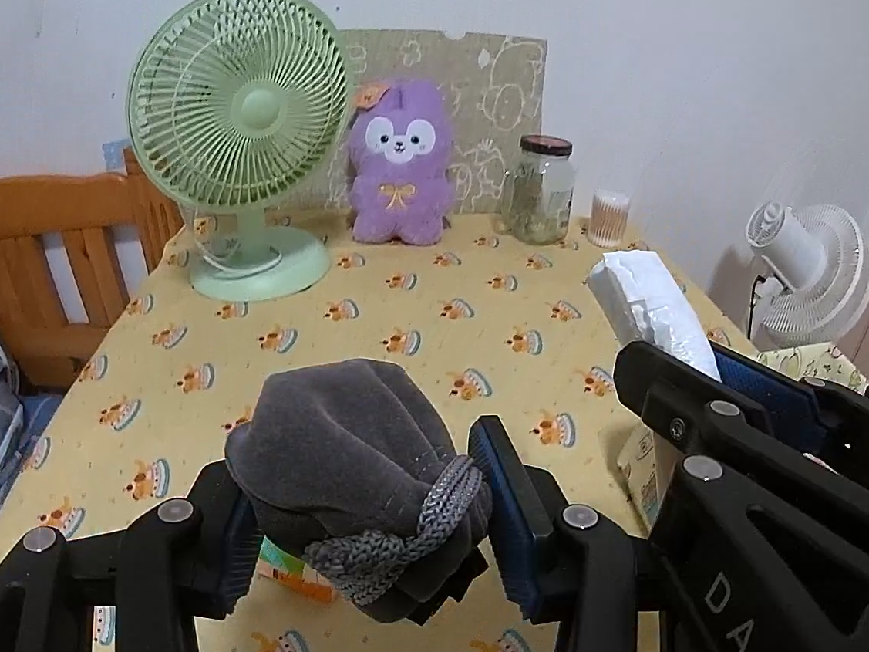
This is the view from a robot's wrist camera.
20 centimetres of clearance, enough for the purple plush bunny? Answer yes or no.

yes

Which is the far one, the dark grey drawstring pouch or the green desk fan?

Seen from the camera, of the dark grey drawstring pouch and the green desk fan the further one is the green desk fan.

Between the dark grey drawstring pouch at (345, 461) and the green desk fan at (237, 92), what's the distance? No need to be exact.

The straight-line distance between the dark grey drawstring pouch at (345, 461) and the green desk fan at (237, 92) is 36 centimetres.

